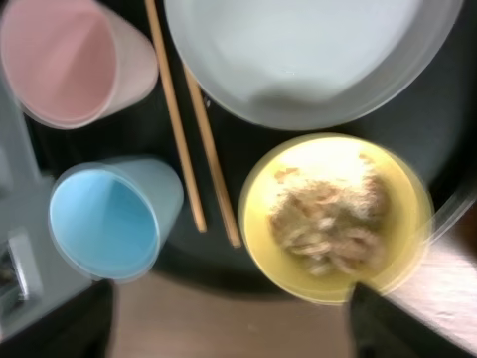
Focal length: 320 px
<question>Which one is closer to the fingertips here, the pink cup near (x=79, y=61) or the shallow black tray near (x=427, y=125)?</question>
<answer>The closer one is the pink cup.</answer>
<question>Left or right of the gripper: the bowl near (x=315, y=149)?</question>
<answer>Right, judging by the image.</answer>
<question>How much further along its pointing direction must the tool tip go to reach the level of the bowl near (x=315, y=149)? Report lengths in metres.</question>
<answer>It's 0.129 metres.</answer>
